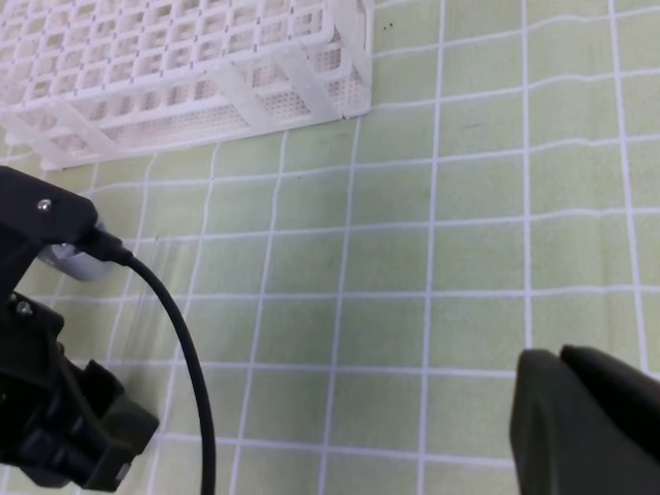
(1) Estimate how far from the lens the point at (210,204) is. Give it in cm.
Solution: 39.6 centimeters
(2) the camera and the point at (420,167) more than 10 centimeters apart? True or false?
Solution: true
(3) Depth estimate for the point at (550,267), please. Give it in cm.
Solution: 30.3 centimeters
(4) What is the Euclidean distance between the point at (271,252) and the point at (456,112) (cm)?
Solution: 13.1 centimeters
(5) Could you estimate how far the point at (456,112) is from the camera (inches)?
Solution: 14.0 inches
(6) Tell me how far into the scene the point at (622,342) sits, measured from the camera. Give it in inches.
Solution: 11.0 inches
